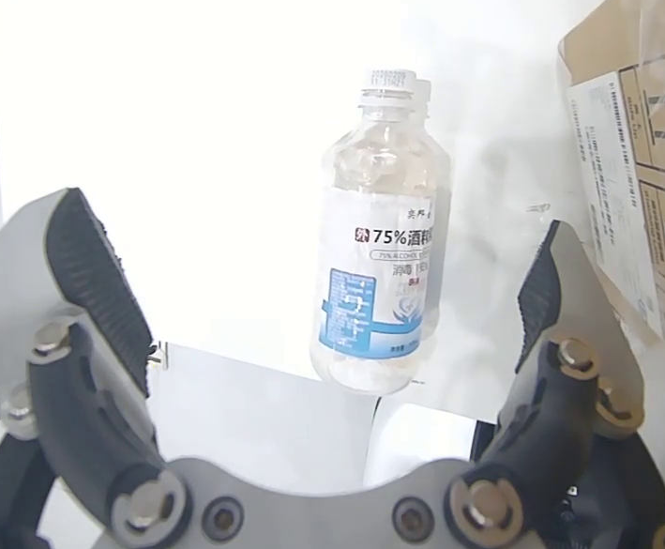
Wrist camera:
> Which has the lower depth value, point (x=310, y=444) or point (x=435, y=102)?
point (x=435, y=102)
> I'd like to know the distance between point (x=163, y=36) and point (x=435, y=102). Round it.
approx. 8 inches
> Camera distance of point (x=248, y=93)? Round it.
approx. 11 inches
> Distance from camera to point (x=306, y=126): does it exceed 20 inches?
no
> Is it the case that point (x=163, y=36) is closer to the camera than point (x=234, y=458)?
yes
